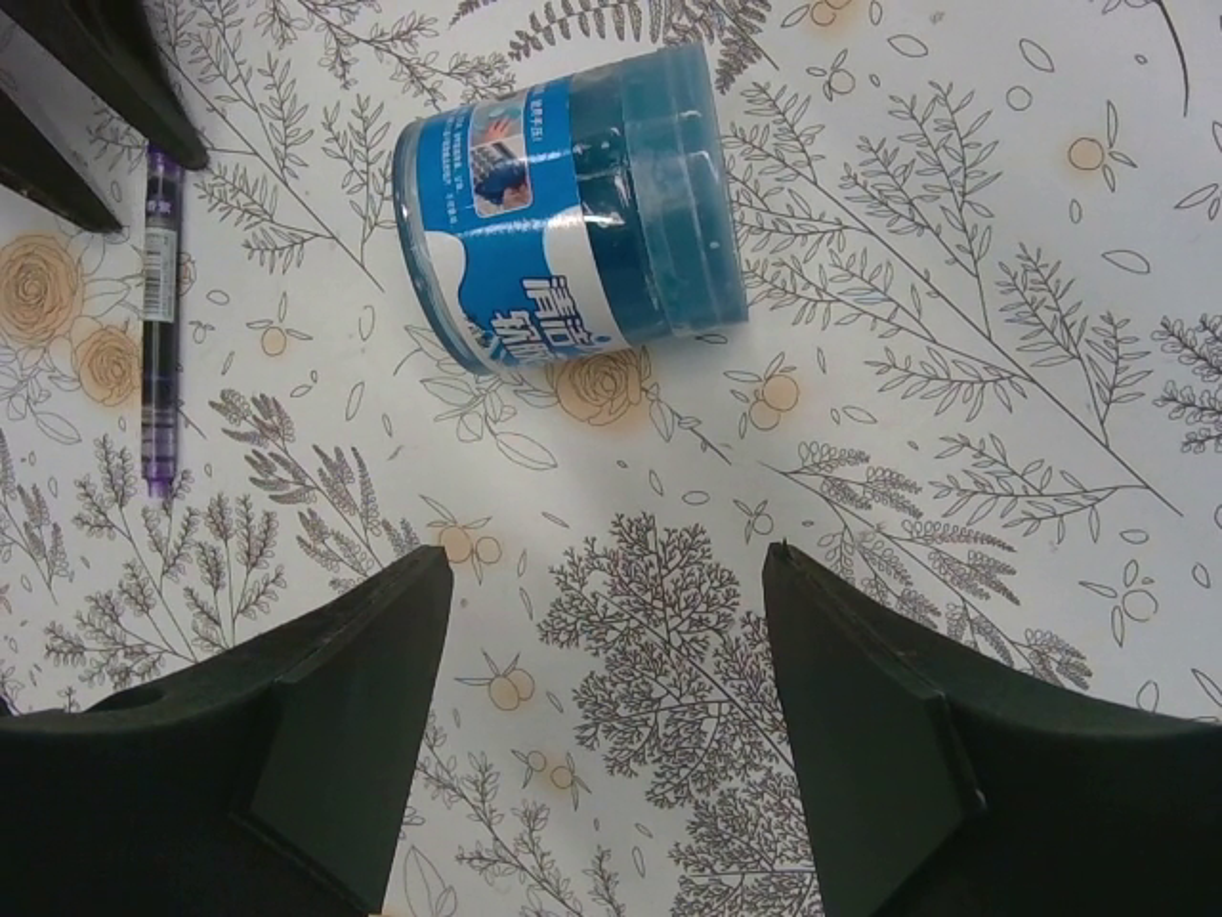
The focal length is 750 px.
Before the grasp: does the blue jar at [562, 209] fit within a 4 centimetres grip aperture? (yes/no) no
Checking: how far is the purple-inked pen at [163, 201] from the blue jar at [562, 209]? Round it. around 17 centimetres
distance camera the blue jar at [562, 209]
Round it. around 15 centimetres
